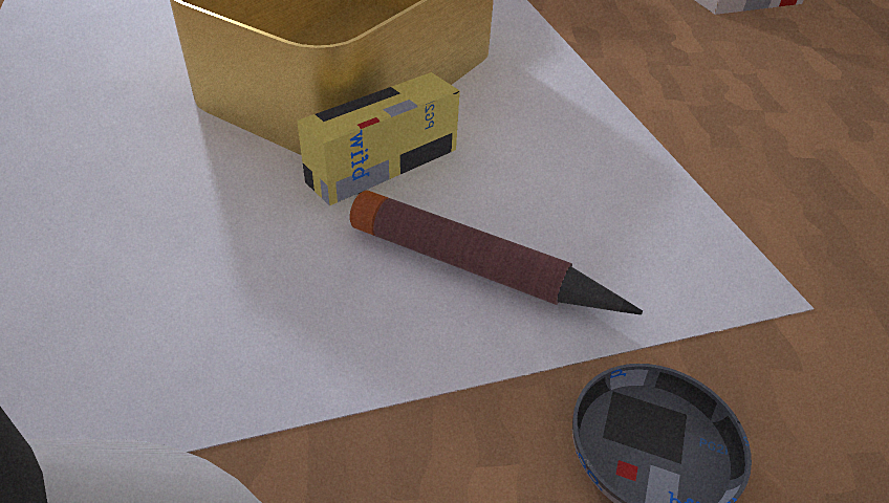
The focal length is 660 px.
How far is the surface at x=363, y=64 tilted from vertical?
0 deg
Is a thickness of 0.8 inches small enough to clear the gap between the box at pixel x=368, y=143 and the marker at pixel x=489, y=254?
no
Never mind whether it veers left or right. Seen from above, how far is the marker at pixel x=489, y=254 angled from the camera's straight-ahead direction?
66 deg
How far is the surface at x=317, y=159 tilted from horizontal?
90 deg
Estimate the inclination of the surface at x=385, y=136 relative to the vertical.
0 deg
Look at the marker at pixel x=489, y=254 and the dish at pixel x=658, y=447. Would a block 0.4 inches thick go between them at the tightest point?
yes
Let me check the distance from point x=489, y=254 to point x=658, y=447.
3.5 inches
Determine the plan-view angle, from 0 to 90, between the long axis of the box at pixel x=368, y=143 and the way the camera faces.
48 deg
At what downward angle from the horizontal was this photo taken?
43 deg
